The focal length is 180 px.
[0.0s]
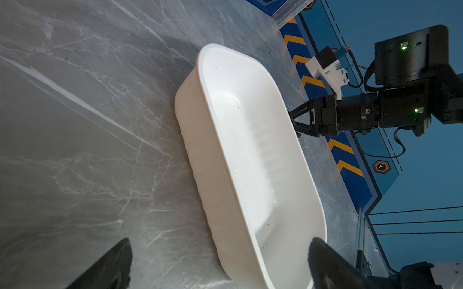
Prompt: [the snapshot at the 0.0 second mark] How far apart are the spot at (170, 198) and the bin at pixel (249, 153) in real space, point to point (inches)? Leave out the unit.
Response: 5.8

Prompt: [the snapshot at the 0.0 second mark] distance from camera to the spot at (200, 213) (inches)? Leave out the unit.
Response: 7.4

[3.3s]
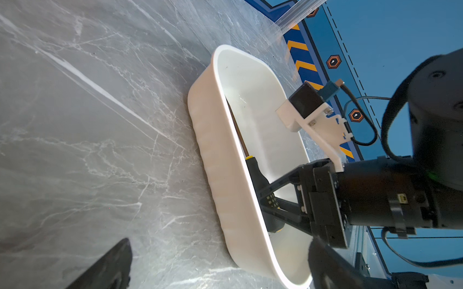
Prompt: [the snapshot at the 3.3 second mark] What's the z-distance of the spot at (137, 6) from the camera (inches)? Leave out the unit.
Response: 8.2

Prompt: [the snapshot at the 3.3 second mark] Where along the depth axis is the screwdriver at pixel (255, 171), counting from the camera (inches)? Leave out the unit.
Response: 10.1

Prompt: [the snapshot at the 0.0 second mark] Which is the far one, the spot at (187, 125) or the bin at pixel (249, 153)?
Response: bin at pixel (249, 153)

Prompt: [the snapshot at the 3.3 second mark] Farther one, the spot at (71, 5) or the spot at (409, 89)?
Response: spot at (71, 5)

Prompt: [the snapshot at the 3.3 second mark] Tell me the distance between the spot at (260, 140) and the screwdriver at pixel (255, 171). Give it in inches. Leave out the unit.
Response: 3.0

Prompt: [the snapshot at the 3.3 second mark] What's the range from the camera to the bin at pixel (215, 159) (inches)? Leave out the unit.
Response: 7.4

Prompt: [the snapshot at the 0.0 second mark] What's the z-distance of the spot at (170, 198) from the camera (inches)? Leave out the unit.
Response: 6.6

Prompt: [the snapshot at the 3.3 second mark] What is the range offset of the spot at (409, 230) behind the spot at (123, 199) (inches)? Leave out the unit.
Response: 0.8

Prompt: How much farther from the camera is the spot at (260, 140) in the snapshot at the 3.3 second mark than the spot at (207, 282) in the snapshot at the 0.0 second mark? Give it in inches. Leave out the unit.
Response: 5.8

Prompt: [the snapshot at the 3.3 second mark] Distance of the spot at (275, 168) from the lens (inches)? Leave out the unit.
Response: 12.4

